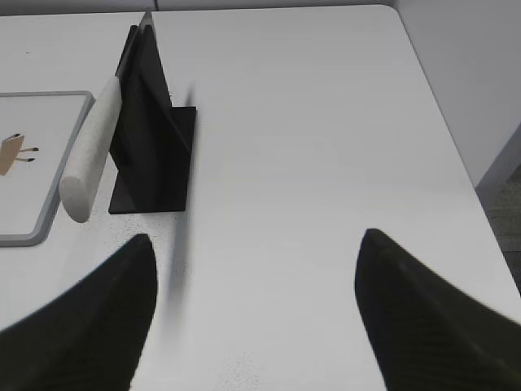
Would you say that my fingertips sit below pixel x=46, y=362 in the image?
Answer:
no
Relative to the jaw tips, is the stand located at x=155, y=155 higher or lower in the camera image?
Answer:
higher
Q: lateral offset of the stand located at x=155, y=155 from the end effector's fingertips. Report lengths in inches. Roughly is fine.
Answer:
4 inches to the left
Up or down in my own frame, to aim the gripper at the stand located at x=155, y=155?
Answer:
down
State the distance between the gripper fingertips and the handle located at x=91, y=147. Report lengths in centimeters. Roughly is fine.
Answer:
19 centimeters
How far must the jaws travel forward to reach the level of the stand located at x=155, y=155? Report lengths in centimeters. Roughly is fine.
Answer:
29 centimeters
